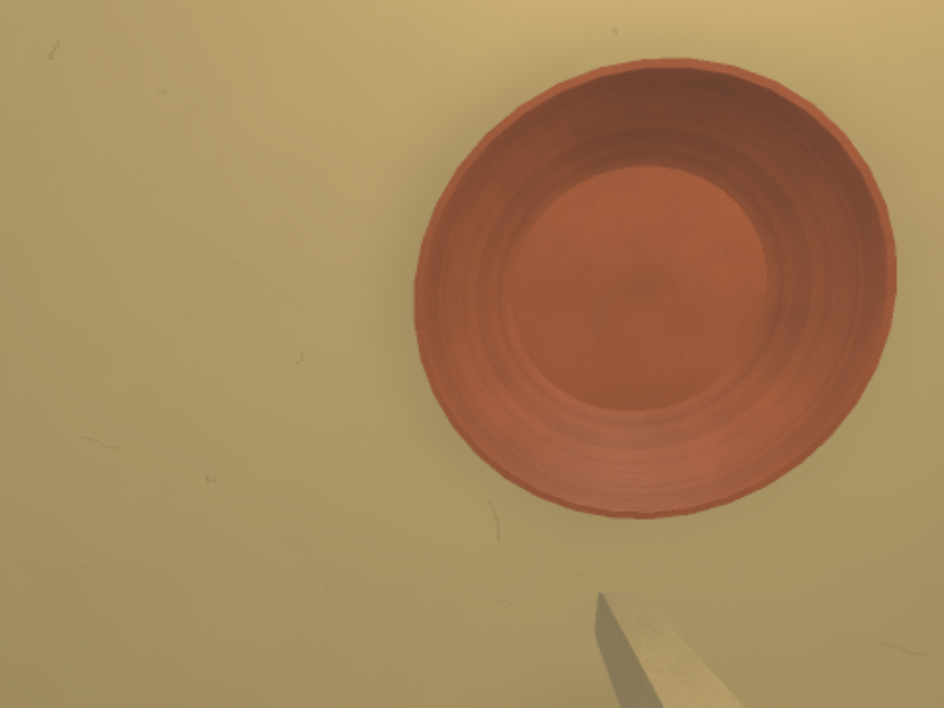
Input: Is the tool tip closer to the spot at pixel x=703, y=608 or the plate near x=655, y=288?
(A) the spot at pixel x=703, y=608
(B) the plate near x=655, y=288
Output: (B) the plate near x=655, y=288
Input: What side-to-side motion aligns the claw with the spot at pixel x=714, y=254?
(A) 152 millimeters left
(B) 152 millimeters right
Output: (B) 152 millimeters right
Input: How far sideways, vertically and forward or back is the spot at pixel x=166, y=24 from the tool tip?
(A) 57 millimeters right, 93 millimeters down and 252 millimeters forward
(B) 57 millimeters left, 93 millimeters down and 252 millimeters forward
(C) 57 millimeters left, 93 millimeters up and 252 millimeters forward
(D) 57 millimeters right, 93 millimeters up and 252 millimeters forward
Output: (C) 57 millimeters left, 93 millimeters up and 252 millimeters forward
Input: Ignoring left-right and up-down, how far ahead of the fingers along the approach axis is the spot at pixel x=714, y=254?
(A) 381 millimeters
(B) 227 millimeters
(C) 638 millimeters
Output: (B) 227 millimeters
